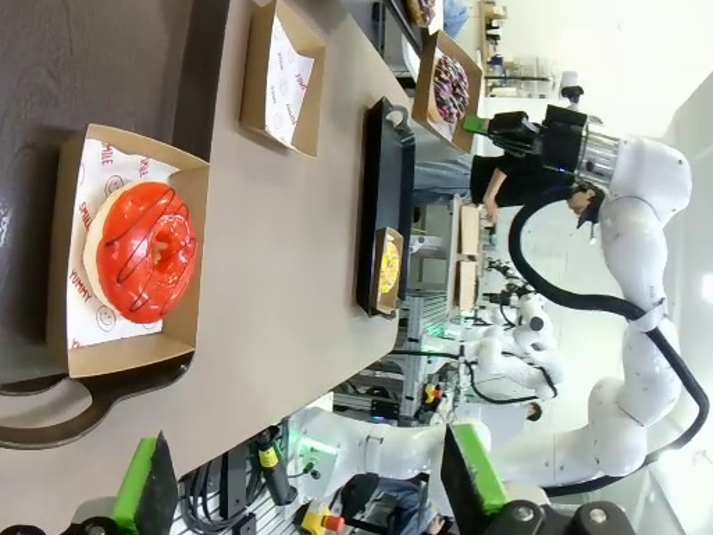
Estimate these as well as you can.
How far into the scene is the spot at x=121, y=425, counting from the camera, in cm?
Approx. 33.0 centimeters
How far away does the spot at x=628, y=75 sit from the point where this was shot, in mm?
Approx. 3577 millimeters
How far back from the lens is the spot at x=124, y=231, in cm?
Approx. 28.1 centimeters
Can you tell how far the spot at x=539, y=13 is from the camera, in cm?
Approx. 373.6 centimeters
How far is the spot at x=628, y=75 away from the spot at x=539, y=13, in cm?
Approx. 91.6 centimeters
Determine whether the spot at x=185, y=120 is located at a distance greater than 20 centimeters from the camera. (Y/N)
Y
